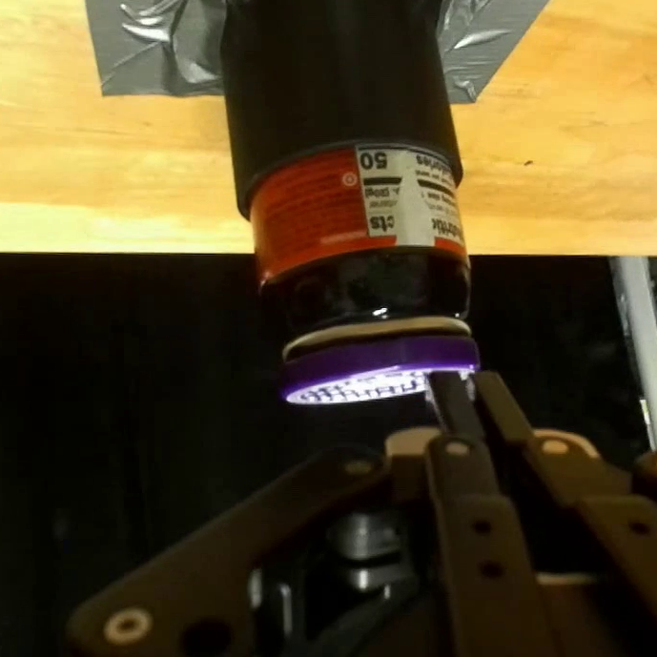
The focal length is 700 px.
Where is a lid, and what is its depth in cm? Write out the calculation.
Position in the image: (364, 371)
Opposite edges: (283, 381), (478, 355)
Size in the image = √((478 - 283)² + (381 - 355)²) = 197 px
Physical size ≈ 5.6 cm
Depth = focal length × physical size / size in the image = 700 × 5.6 / 197 = 19.9 cm
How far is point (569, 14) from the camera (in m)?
0.286
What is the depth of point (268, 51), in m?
0.219
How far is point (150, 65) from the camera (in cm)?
26.0
